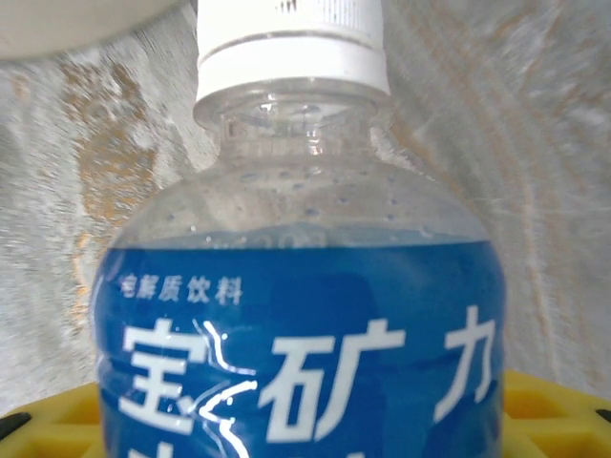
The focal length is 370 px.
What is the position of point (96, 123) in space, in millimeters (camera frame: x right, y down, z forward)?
(-76, -38, 133)

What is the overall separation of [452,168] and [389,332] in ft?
0.40

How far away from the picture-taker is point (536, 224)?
15.7cm

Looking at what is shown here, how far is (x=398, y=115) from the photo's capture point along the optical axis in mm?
150

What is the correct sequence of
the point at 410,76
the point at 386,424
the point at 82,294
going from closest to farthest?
the point at 386,424
the point at 82,294
the point at 410,76

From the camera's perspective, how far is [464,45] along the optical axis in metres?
0.15

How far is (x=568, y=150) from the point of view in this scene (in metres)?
0.16

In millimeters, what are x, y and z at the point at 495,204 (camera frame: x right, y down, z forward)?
(79, -10, 155)

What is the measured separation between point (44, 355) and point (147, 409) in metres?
0.11

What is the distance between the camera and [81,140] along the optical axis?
132 mm

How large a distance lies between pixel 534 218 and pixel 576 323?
0.05m

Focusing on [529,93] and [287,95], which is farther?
[529,93]

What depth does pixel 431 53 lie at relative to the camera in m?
0.15

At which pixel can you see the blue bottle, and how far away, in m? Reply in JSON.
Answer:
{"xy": [305, 334], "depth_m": 0.047}

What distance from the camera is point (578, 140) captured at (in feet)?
0.53

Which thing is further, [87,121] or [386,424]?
[87,121]

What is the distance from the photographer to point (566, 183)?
0.525 feet

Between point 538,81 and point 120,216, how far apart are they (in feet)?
0.59
